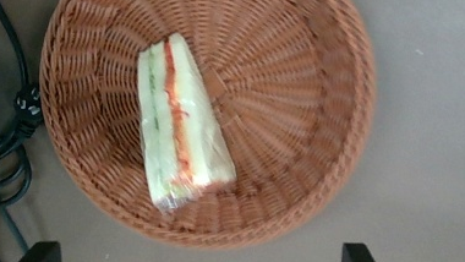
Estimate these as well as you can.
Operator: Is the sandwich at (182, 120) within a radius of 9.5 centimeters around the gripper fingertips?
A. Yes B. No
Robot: B
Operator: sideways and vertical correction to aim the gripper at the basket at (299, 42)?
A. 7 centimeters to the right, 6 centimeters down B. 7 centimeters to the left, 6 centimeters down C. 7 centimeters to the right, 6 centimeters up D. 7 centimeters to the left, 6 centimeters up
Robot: C
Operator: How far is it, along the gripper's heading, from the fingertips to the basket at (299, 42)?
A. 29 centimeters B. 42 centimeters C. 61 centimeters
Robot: A
